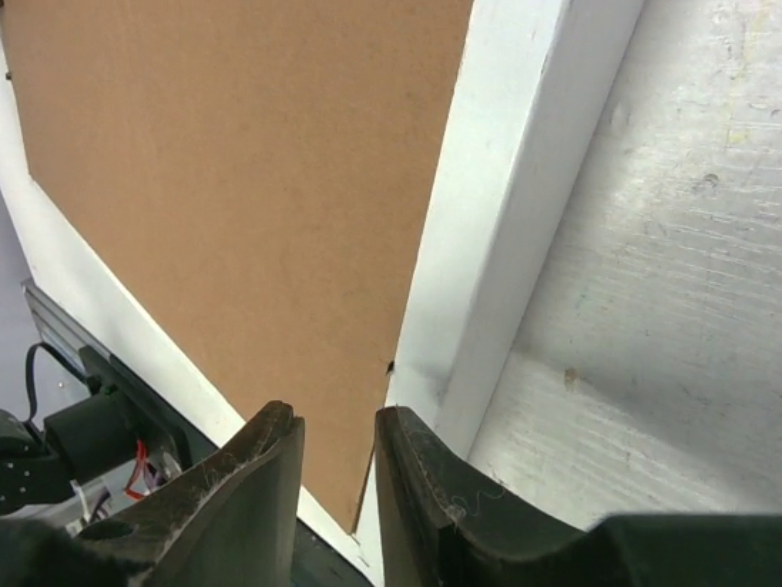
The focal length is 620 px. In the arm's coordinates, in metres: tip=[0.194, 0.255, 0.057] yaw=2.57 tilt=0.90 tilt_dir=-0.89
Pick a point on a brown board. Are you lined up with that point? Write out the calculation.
Brown board: pixel (234, 114)
Where the gripper would land, going straight down: (408, 370)
Gap right in the picture ≈ -0.079 m
Gap up in the picture ≈ 0.048 m
Picture right, in the arm's axes = (cos(yaw), sin(yaw)) = (cos(2.57), sin(2.57)) = (-0.841, 0.541)
Picture up, in the arm's axes = (-sin(yaw), cos(yaw)) = (-0.541, -0.841)
Move = gap right × picture right + gap up × picture up = -0.079 × (-0.841, 0.541) + 0.048 × (-0.541, -0.841) = (0.040, -0.083) m
Target = tip + move = (0.194, 0.255) + (0.040, -0.083) = (0.234, 0.172) m
Distance to move = √(0.040² + (-0.083)²) = 0.092 m
Lined up (within 0.02 m)? 0.092 ≥ 0.02, so no
